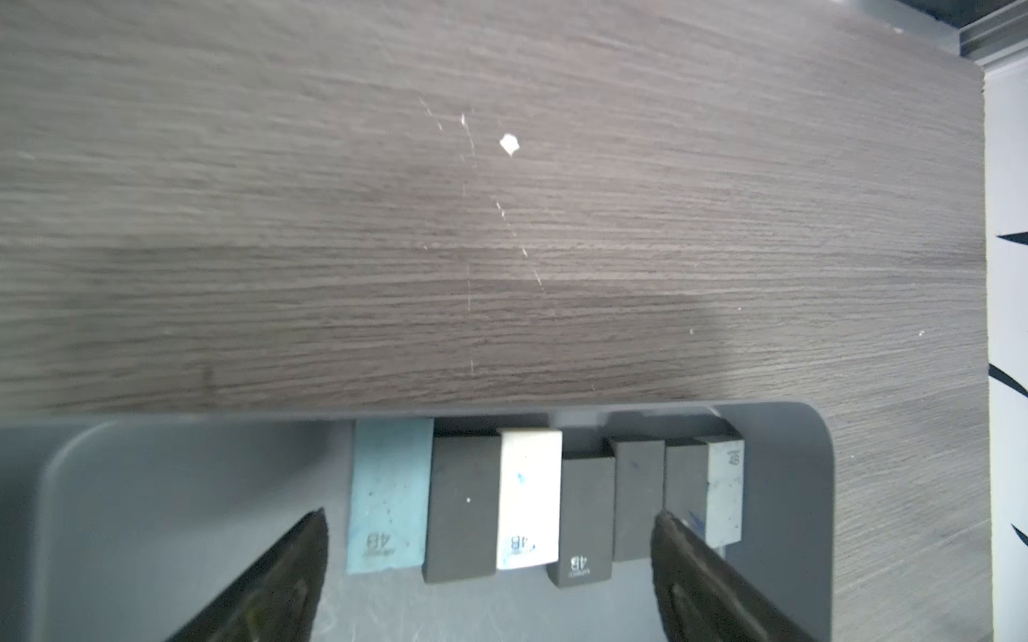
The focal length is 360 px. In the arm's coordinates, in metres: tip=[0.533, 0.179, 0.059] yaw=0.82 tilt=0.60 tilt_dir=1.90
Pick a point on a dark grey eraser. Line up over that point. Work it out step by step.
Dark grey eraser: at (466, 458)
Going straight down, the gripper lands at: (472, 486)
Offset right in the picture ≈ -0.002 m
Offset up in the picture ≈ 0.010 m
Picture right, in the arm's axes = (cos(yaw), sin(yaw)) = (cos(0.82), sin(0.82)) = (0.682, 0.731)
Picture up, in the arm's axes = (-sin(yaw), cos(yaw)) = (-0.731, 0.682)
Move = offset right × picture right + offset up × picture up = -0.002 × (0.682, 0.731) + 0.010 × (-0.731, 0.682) = (-0.009, 0.005) m
Goal = tip + move = (0.533, 0.179) + (-0.009, 0.005) = (0.524, 0.184) m
Distance to move = √((-0.009)² + 0.005²) = 0.010 m
Lined up already (within 0.02 m)? 0.010 < 0.02, so yes
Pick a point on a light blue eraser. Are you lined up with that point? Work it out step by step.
Light blue eraser: at (391, 442)
Going straight down, the gripper lands at: (472, 486)
Offset right in the picture ≈ -0.028 m
Offset up in the picture ≈ 0.017 m
Picture right, in the arm's axes = (cos(yaw), sin(yaw)) = (cos(0.82), sin(0.82)) = (0.682, 0.731)
Picture up, in the arm's axes = (-sin(yaw), cos(yaw)) = (-0.731, 0.682)
Move = offset right × picture right + offset up × picture up = -0.028 × (0.682, 0.731) + 0.017 × (-0.731, 0.682) = (-0.032, -0.009) m
Goal = tip + move = (0.533, 0.179) + (-0.032, -0.009) = (0.501, 0.170) m
Distance to move = √((-0.032)² + (-0.009)²) = 0.033 m
Lined up (within 0.02 m)? 0.033 ≥ 0.02, so no
